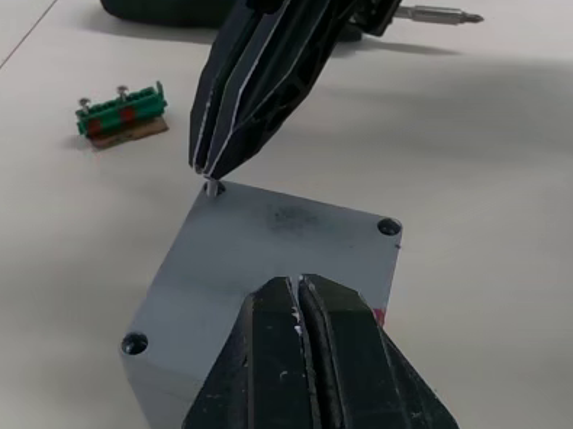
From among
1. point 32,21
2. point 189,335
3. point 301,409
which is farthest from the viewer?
point 32,21

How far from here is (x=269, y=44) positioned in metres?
0.17

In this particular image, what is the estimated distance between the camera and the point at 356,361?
6.8 centimetres

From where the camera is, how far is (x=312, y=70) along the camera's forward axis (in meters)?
0.19

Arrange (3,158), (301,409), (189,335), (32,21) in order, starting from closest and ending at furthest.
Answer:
(301,409) < (189,335) < (3,158) < (32,21)

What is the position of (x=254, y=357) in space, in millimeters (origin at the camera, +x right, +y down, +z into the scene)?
(-4, 17, 68)

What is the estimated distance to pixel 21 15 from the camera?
37.5 centimetres

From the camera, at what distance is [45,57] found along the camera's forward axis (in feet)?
1.12

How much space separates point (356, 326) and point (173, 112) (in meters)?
0.26

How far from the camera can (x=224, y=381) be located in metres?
0.07

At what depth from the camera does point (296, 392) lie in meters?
0.06

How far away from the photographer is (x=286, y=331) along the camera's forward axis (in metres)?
0.07

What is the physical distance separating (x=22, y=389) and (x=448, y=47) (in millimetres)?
301

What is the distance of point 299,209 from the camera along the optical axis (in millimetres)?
184

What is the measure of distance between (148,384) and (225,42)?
111mm

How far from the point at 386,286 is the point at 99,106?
187 mm

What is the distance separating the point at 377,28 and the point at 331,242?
0.08 metres

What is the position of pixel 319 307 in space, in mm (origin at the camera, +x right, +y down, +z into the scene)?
(4, 13, 78)

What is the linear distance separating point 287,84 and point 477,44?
224 mm

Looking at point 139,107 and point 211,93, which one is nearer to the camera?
point 211,93

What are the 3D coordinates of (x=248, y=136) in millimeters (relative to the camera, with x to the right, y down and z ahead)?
(-12, -24, 180)

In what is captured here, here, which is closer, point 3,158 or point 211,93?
point 211,93
